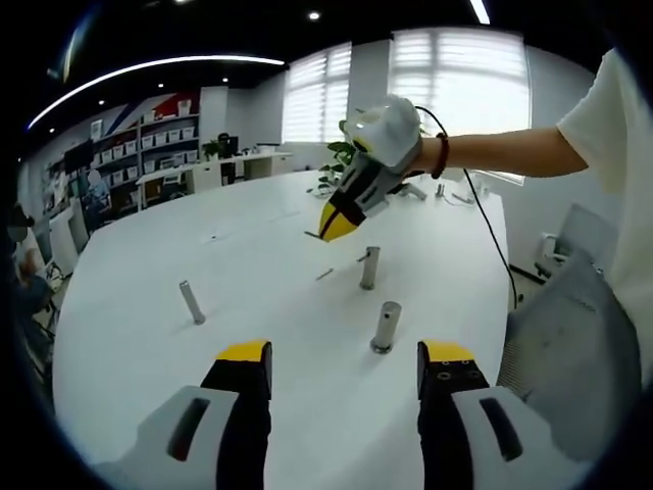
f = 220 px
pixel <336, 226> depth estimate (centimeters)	27.3
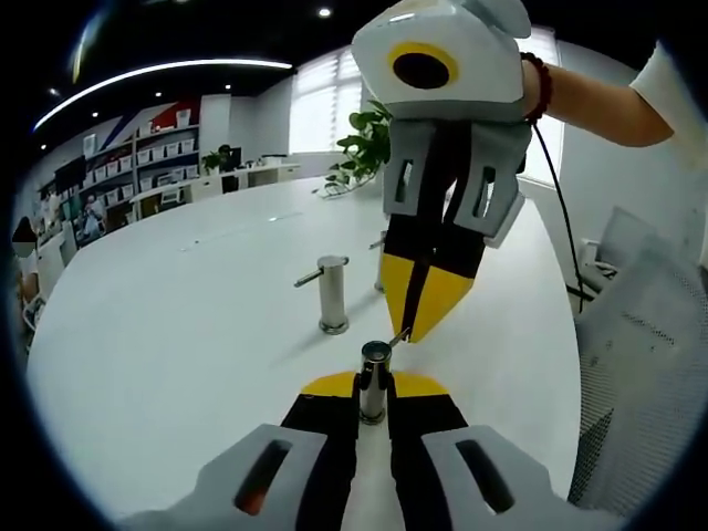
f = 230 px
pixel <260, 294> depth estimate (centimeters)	23.5
